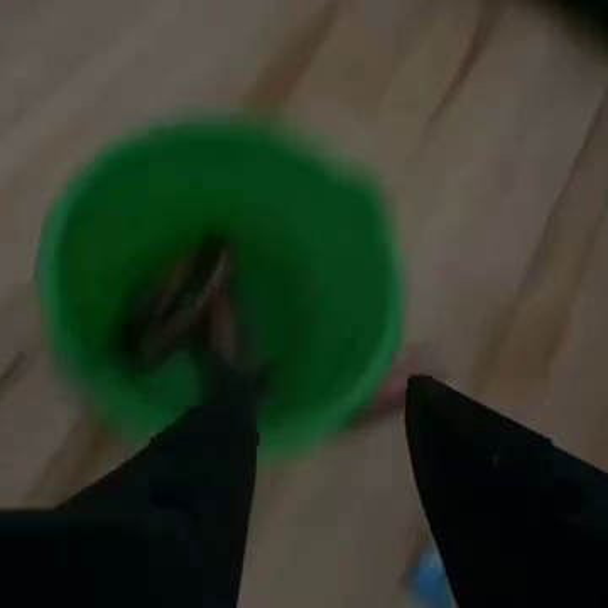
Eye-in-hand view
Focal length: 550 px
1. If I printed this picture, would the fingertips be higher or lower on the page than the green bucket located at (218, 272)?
lower
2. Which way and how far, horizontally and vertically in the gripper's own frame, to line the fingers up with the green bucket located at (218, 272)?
left by 0.053 metres, down by 0.038 metres
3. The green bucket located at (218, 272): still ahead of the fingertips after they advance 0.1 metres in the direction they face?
yes
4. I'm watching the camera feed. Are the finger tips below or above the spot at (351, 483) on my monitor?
above
